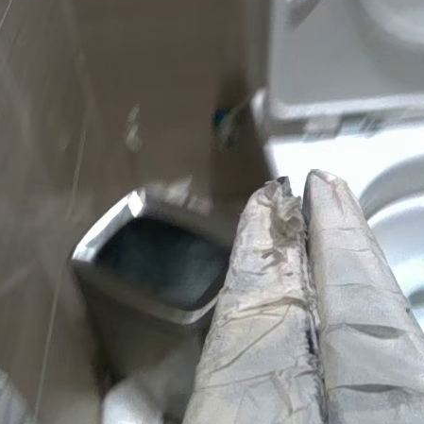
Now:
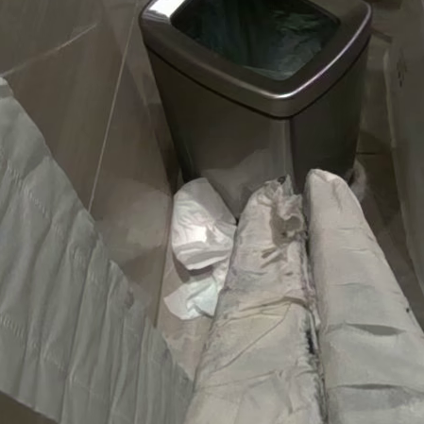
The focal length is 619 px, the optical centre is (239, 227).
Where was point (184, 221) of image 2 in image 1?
[115, 420]
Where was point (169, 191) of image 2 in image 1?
[98, 398]
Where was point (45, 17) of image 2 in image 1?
out of view
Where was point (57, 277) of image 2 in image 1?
out of view
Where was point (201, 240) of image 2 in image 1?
out of view
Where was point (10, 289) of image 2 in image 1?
out of view
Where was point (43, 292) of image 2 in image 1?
out of view
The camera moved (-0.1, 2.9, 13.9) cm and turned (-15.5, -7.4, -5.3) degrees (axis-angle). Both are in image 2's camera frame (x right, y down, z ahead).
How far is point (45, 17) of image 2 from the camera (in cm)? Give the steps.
Same point in image 1: out of view, so can't triangulate
Estimated depth ≈ 48.0 cm
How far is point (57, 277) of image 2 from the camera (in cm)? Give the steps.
Same point in image 1: out of view, so can't triangulate
Estimated depth ≈ 28.0 cm
